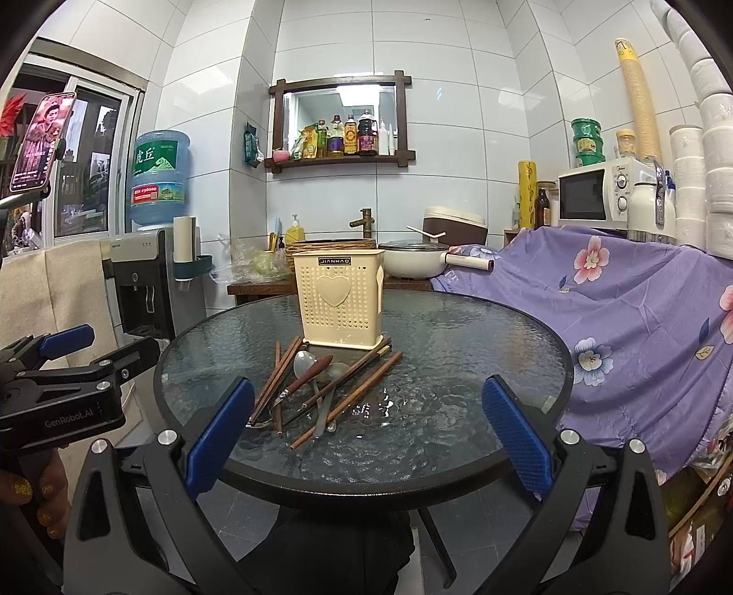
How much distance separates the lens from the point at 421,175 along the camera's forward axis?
4.418 feet

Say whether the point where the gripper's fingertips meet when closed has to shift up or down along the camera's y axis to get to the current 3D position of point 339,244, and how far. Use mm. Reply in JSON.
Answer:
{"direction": "up", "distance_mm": 223}

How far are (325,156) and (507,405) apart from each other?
1416mm

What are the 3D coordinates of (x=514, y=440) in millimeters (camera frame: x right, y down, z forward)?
(51, 50, 78)

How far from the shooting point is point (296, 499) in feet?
0.578

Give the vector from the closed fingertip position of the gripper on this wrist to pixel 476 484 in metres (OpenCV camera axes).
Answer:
(0.093, 0.124, 0.057)

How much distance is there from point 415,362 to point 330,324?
152 mm

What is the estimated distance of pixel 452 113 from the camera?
4.105 feet

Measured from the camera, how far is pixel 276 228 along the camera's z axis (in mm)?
1388

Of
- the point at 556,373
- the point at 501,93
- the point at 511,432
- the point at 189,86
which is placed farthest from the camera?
the point at 501,93

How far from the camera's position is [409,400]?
1.021ft

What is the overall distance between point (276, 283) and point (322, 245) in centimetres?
22.9

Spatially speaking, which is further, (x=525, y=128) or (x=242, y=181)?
(x=525, y=128)

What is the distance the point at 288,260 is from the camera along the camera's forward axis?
1.113 m

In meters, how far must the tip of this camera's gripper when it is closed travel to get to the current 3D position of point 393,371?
0.266

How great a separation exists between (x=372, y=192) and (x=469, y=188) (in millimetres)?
515

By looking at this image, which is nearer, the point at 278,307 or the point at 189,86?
the point at 278,307

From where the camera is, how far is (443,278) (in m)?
1.015

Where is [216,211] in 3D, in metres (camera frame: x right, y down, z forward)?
(-0.628, -0.355, 1.031)

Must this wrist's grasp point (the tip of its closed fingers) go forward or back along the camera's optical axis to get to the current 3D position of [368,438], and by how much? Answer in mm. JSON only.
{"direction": "forward", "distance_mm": 119}

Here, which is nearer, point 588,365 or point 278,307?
point 588,365

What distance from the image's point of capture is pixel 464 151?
4.264 ft

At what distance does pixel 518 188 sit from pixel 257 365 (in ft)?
5.064

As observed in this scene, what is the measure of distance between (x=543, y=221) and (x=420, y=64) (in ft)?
3.621

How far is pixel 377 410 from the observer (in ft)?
0.965

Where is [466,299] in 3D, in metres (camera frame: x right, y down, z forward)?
(0.280, 0.011, 0.759)

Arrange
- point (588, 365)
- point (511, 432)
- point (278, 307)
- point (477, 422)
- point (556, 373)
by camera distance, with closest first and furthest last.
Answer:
point (511, 432), point (477, 422), point (556, 373), point (588, 365), point (278, 307)
